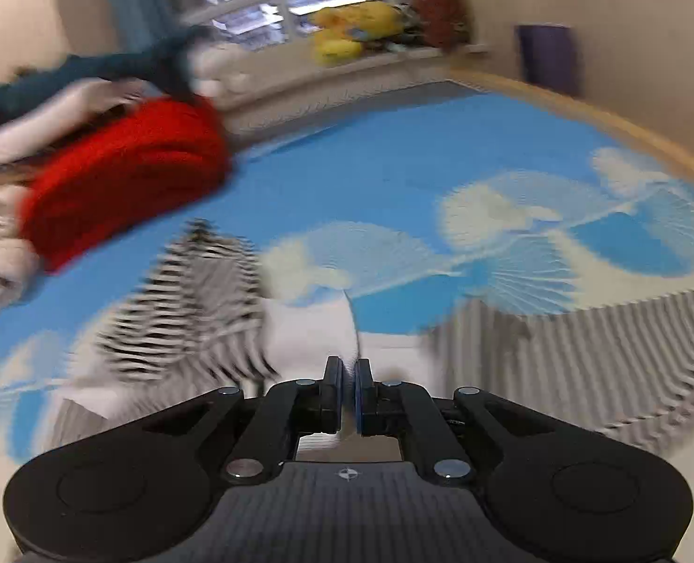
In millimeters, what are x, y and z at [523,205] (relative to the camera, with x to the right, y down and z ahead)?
(242, -105, 435)

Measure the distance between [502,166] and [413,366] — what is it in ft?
1.35

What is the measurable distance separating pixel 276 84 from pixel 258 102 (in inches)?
3.46

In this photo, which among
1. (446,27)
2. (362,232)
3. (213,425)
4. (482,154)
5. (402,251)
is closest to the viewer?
(213,425)

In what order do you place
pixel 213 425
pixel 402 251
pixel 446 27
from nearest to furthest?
pixel 213 425 < pixel 402 251 < pixel 446 27

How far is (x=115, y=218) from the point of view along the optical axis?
69.2 cm

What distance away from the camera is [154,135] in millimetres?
627

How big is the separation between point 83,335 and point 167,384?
11.31 inches

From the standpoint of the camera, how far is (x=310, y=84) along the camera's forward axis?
1.07 meters

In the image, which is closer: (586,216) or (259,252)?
(586,216)

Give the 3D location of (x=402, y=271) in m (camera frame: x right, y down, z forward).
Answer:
(0.063, -0.011, 0.396)

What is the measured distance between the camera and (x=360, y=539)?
4.1 centimetres

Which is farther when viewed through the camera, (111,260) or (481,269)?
(111,260)

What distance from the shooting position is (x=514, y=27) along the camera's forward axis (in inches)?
33.48

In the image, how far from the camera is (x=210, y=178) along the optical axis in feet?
2.34

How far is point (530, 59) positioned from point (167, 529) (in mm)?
1299

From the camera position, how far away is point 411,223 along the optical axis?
462 mm

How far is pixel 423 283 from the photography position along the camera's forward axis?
0.37 metres

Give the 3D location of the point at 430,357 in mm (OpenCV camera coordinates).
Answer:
(69, 63, 284)

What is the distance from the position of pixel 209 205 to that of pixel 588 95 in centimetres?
122.9

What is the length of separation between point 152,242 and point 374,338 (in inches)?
21.49

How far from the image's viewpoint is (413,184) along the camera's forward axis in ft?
1.80

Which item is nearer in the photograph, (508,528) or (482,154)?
(508,528)
